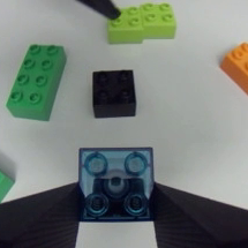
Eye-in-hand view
depth at the blue brick near 114,182 = 4.1 in.
depth at the spot at 191,89 = 8.5 in.
depth at the spot at 60,90 = 8.4 in.
depth at the spot at 210,27 = 9.9 in.
